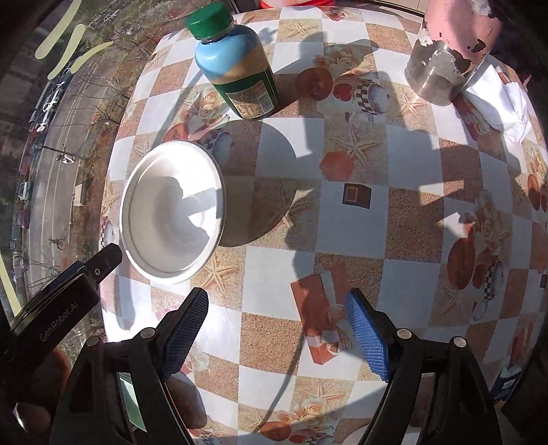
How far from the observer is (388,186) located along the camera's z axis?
0.179 metres

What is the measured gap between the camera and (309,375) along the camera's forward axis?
0.194 m

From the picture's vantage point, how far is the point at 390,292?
178 mm

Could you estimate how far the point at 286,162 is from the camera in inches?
7.96

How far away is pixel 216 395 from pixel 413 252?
0.297m

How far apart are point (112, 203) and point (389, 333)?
36.5 cm

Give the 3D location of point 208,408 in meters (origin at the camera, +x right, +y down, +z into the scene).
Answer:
(-0.098, 0.258, 0.223)

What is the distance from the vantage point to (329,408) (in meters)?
0.188

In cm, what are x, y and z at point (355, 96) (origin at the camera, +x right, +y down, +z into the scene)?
(8.8, -15.1, 18.5)

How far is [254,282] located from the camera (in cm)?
20.9

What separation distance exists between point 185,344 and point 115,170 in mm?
323

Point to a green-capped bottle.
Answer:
(236, 65)

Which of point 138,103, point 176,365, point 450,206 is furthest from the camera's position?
point 138,103

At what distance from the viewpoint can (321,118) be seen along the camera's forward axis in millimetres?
194

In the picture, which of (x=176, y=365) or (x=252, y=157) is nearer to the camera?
(x=176, y=365)

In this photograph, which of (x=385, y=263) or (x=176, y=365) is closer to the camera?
(x=176, y=365)

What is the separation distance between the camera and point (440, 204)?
16.5 centimetres

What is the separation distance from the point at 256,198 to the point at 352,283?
125 mm
